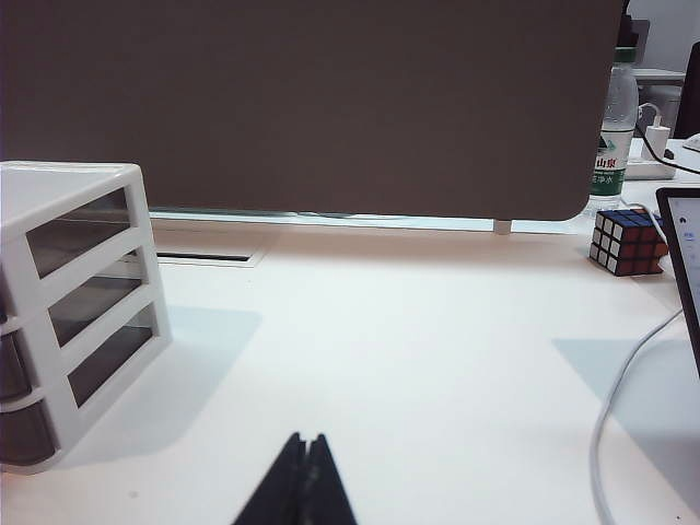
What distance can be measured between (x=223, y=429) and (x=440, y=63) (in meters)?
0.485

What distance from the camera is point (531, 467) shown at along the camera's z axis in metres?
0.316

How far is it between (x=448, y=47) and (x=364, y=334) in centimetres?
36.9

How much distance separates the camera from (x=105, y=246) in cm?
35.9

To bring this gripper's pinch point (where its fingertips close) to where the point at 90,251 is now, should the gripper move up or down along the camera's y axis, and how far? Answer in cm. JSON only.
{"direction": "up", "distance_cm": 4.4}

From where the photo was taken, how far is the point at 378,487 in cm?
30.3

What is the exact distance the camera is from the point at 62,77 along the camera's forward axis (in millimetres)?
653

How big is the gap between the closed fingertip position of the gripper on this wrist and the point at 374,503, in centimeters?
22.5

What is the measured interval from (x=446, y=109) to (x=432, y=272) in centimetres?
21.4

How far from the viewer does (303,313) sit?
49.8cm

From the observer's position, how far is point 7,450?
12.21 inches

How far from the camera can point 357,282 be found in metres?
0.560

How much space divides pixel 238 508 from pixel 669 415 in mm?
302

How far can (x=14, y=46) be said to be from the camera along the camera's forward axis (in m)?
0.641

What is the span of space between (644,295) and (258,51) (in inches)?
20.65

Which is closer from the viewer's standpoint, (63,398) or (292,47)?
(63,398)

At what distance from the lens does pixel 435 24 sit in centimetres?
59.1

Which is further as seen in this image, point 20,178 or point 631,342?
point 631,342

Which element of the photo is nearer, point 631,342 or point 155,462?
point 155,462

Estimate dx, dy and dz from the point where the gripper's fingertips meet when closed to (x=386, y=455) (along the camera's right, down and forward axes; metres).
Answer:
(0.029, 0.090, 0.231)

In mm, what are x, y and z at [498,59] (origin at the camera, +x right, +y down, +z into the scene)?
(172, -243, 604)

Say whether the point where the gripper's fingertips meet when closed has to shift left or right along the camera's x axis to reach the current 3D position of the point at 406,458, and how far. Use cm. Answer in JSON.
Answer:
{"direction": "right", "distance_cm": 4.1}

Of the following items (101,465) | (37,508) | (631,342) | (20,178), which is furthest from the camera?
(631,342)

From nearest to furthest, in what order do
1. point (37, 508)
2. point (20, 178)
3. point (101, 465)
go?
point (37, 508), point (101, 465), point (20, 178)

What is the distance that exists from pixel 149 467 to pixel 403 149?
0.480 m

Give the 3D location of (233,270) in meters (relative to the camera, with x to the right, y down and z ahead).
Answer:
(-0.147, 0.012, 0.594)

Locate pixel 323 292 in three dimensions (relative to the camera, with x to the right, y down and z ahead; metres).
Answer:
(-0.036, 0.034, 0.538)
